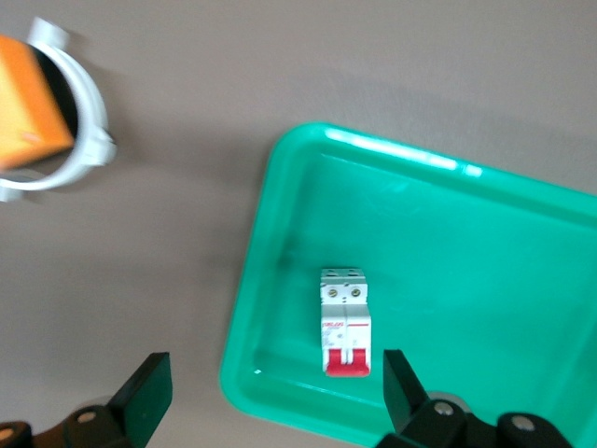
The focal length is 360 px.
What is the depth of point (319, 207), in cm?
30.4
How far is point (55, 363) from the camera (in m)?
0.358
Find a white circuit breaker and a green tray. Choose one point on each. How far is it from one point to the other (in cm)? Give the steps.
White circuit breaker: pixel (342, 287), depth ≈ 27.4 cm
Green tray: pixel (476, 256), depth ≈ 30.4 cm
Gap in the image plane ≈ 11.8 cm
Depth gap = 30.4 − 27.4 = 3.0 cm
Straight-line distance = √(gap in the image plane² + depth gap²) = √(11.8² + 3.0²) = 12.2 cm
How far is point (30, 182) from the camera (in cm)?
30.1
